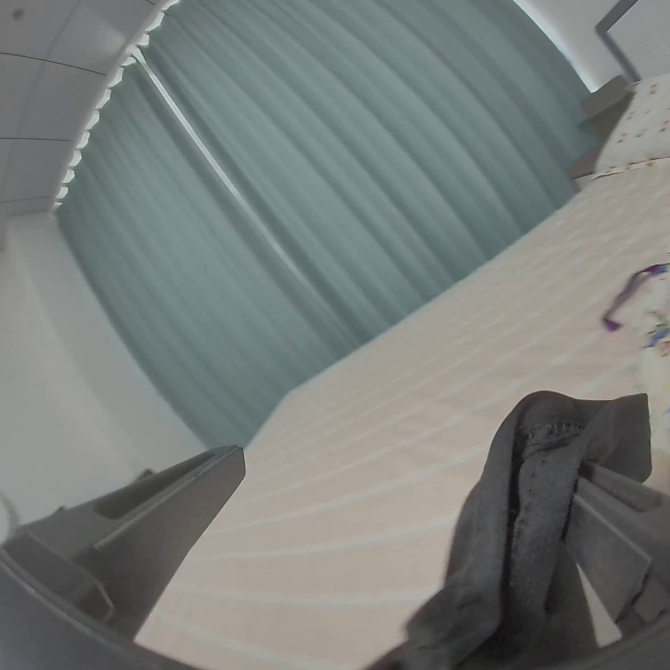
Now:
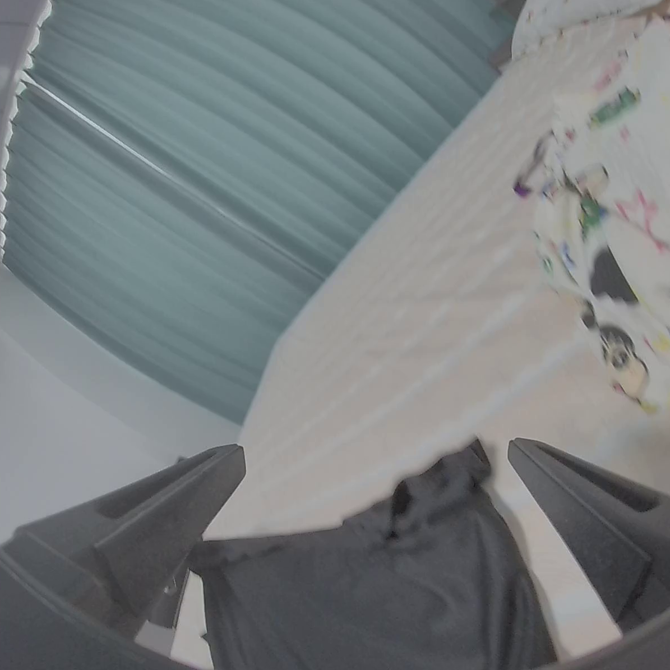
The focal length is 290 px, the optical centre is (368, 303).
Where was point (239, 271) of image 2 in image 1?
[274, 310]
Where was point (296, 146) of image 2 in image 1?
[367, 209]
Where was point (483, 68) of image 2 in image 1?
[559, 178]
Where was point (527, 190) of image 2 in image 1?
[616, 326]
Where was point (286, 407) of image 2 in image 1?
[289, 471]
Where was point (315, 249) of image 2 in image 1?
[355, 313]
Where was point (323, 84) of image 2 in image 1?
[407, 158]
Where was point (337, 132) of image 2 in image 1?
[408, 207]
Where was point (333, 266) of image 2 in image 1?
[370, 336]
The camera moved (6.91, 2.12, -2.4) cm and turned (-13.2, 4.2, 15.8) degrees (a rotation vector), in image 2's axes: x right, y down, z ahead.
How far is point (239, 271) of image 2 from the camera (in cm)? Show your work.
In image 1: (274, 310)
Lens distortion: small
With the camera's turn undone = (274, 310) rotated by (13.2, -4.2, -15.8) degrees = (245, 272)
Shift in x = 245 − 239 = 6 px, too small to triangulate
Estimated depth ≈ 154.8 cm
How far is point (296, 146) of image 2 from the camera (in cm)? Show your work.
In image 1: (367, 209)
Lens distortion: too large to triangulate
Estimated depth ≈ 120.7 cm
